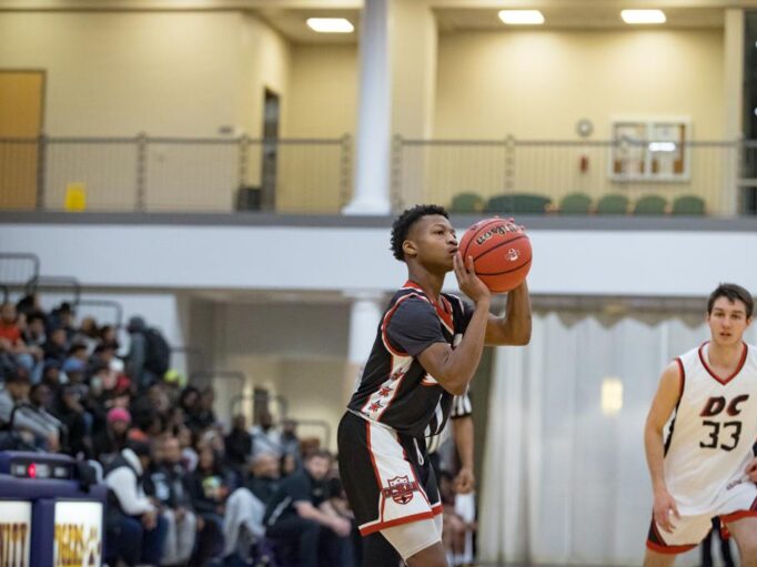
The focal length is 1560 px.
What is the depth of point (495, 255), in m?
5.973
